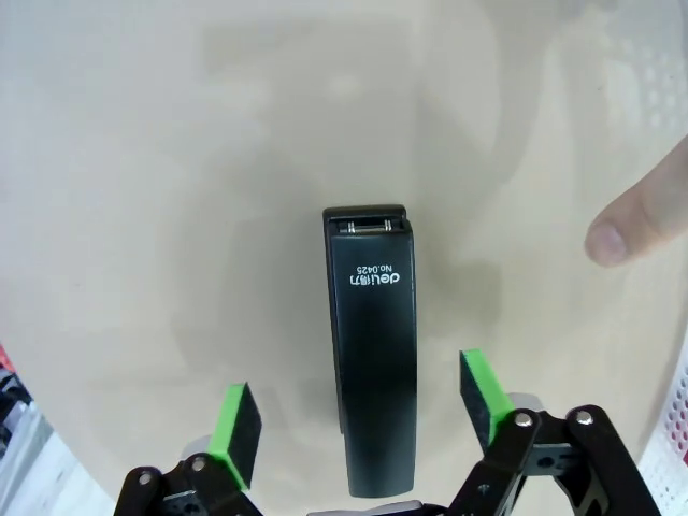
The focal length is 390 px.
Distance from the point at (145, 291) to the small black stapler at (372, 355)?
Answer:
The distance separating the small black stapler at (372, 355) and the point at (145, 291) is roughly 10.7 cm.
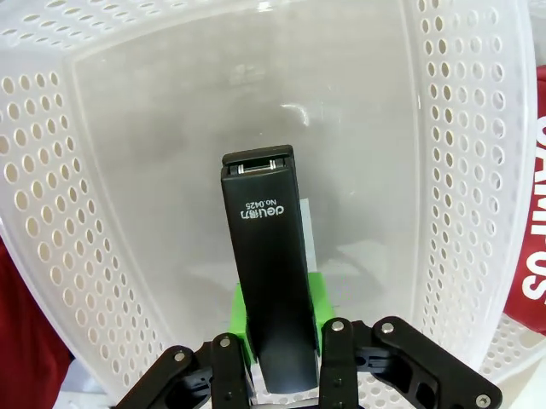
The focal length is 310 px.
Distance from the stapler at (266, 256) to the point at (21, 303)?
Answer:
The distance separating the point at (21, 303) and the stapler at (266, 256) is roughly 27.0 cm.
